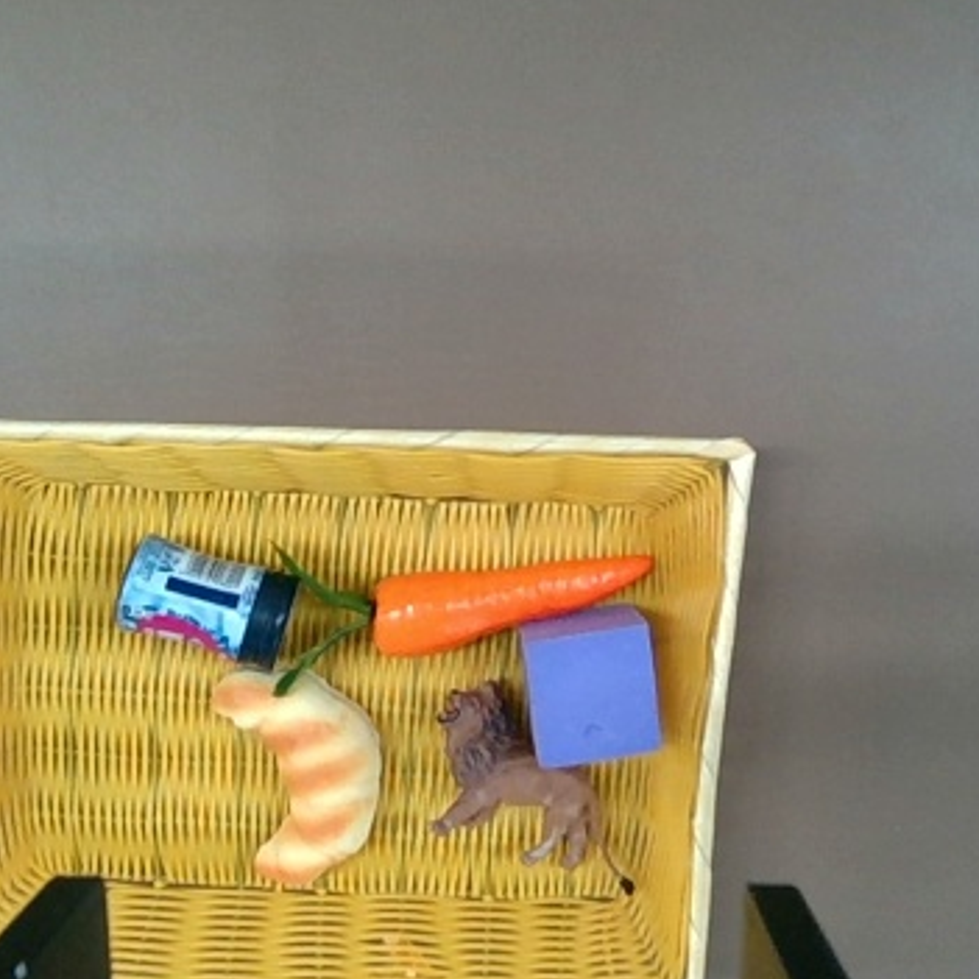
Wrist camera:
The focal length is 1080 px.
<question>If both were moved onto an empty tray, which would take up more of its surface, the purple cube at (x=592, y=676) or the yellow wicker basket at (x=71, y=748)?</question>
<answer>the yellow wicker basket</answer>
<question>If the striped croissant toy were nudged toward the picture's centre line, which way would it travel, right or left?</question>
<answer>right</answer>
<question>If you cut the photo vertically between the striped croissant toy and the purple cube at (x=592, y=676), would the purple cube at (x=592, y=676) be on the left-hand piece?</question>
<answer>no</answer>
<question>At the same distance, could all of the purple cube at (x=592, y=676) be captured in a frame sized to just contain the yellow wicker basket at (x=71, y=748)?</question>
<answer>yes</answer>
